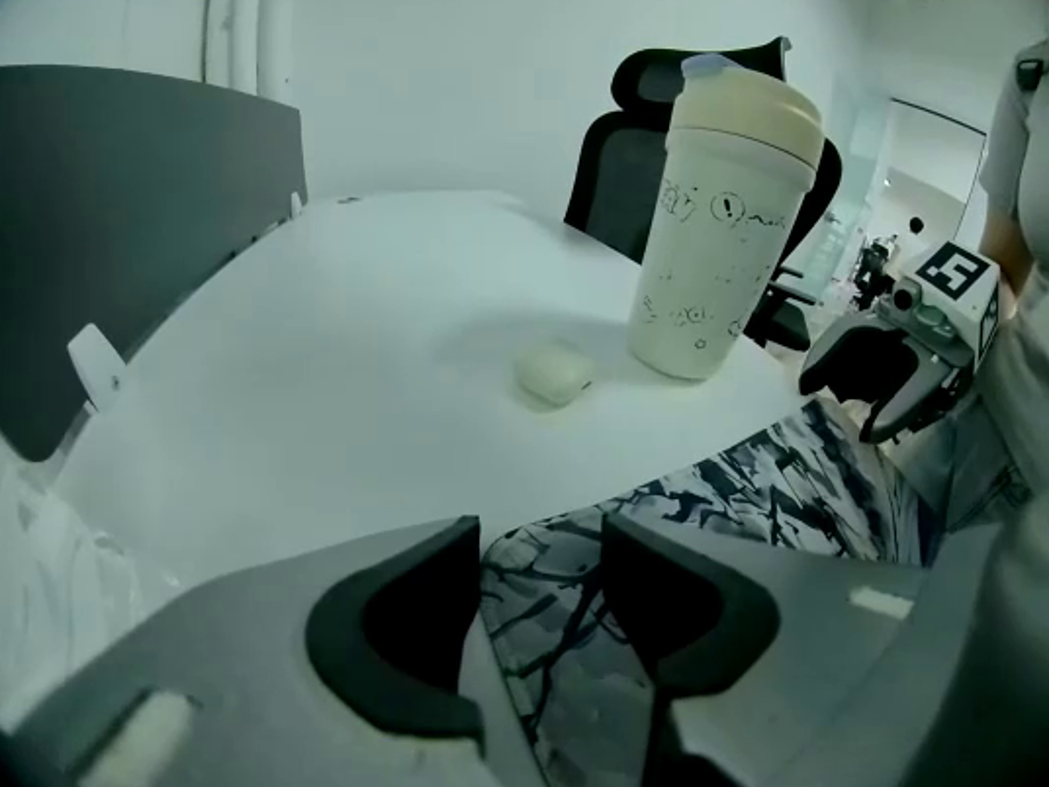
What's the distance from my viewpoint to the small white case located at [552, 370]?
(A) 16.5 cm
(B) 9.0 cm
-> A
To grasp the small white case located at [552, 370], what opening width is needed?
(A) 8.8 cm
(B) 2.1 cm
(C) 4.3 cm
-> C
